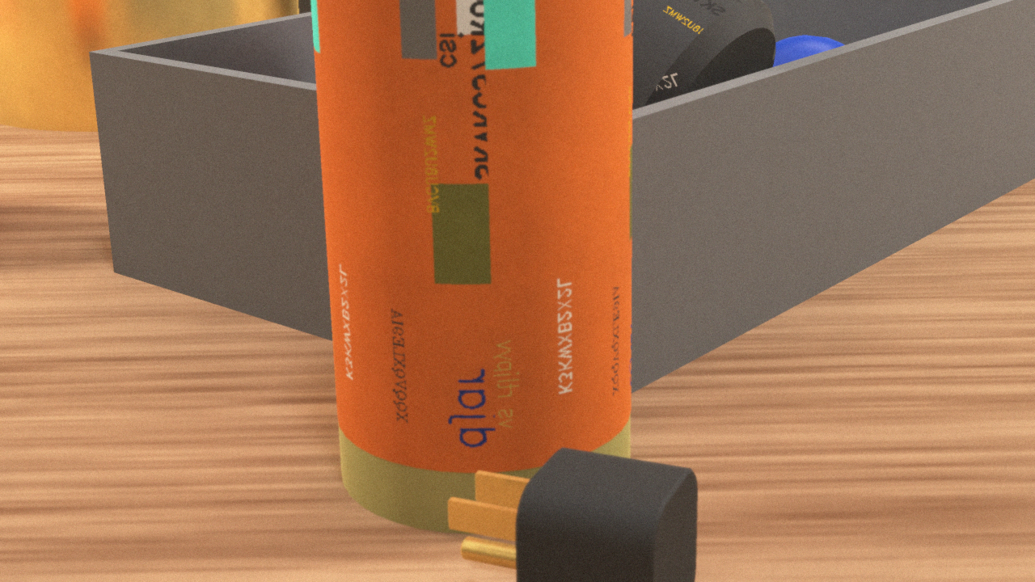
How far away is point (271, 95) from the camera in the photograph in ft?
1.437

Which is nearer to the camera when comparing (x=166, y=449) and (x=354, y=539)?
(x=354, y=539)

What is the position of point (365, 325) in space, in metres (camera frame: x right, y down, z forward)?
(-0.033, 0.007, 0.330)

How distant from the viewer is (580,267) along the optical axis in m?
0.324

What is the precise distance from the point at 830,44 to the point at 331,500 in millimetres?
307

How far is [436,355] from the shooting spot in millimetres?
323

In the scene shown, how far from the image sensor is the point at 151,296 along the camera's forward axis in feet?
1.611

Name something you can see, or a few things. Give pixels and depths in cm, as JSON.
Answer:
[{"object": "plug", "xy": [585, 520], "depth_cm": 28.0}]

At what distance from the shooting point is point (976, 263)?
50.5 centimetres

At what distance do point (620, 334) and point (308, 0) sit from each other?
0.703 meters

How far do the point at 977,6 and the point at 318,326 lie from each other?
26.4 centimetres

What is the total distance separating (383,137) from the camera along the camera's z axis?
0.311m

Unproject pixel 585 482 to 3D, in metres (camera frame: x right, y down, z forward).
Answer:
(0.013, 0.036, 0.287)

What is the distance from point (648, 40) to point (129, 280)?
0.631 ft

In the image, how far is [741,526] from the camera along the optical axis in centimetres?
33.7

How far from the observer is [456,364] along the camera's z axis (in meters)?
0.323

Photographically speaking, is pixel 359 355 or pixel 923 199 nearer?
pixel 359 355

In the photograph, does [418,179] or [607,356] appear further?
[607,356]
